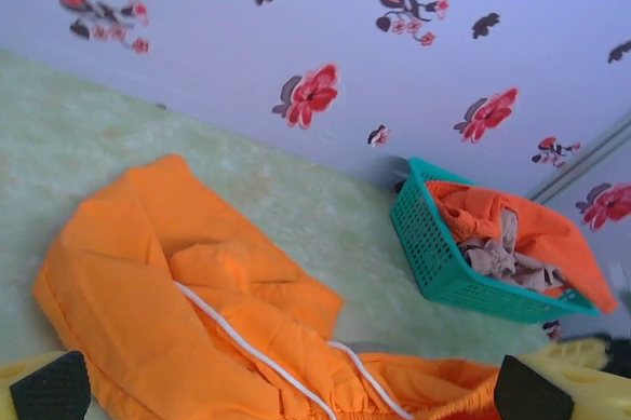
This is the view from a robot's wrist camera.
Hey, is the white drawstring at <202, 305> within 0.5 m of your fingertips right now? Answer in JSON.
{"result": true}
